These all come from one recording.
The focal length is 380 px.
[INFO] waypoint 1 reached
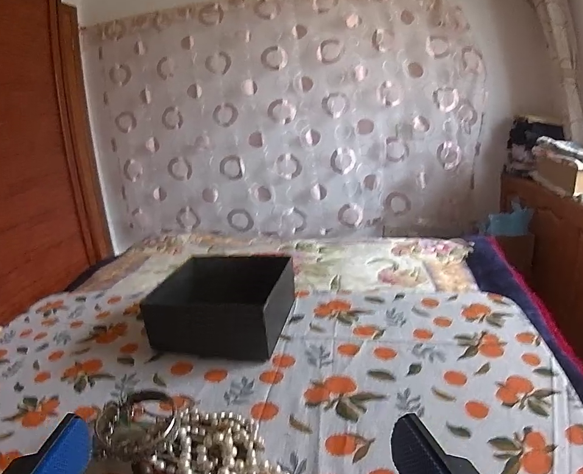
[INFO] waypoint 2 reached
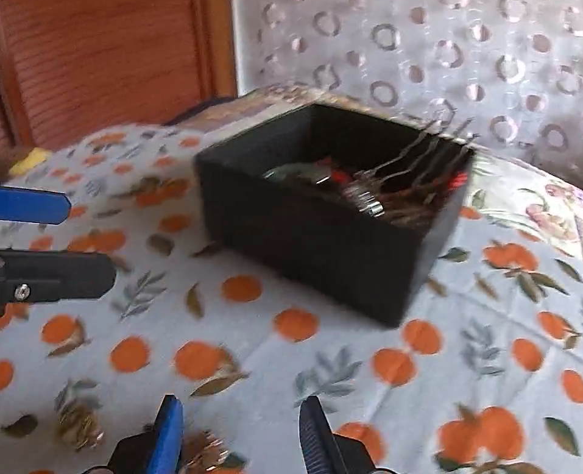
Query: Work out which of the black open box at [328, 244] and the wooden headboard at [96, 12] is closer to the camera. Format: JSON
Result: {"result": "black open box"}
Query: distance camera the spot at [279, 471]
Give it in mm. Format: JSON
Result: {"result_mm": 116}
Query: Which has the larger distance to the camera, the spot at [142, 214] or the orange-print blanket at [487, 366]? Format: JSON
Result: {"result": "spot at [142, 214]"}
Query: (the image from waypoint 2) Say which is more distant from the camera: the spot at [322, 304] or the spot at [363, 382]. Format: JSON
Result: {"result": "spot at [322, 304]"}
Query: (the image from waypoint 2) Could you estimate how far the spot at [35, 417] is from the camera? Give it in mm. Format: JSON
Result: {"result_mm": 123}
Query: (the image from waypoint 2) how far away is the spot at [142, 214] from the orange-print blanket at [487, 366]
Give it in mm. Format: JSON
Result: {"result_mm": 234}
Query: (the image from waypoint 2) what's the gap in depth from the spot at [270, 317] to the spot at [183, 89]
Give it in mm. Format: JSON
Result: {"result_mm": 995}
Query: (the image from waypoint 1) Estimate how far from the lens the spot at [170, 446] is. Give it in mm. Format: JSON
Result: {"result_mm": 200}
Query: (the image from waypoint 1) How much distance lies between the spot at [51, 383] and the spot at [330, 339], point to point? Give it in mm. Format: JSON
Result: {"result_mm": 287}
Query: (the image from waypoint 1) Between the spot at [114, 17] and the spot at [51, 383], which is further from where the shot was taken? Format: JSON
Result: {"result": "spot at [114, 17]"}
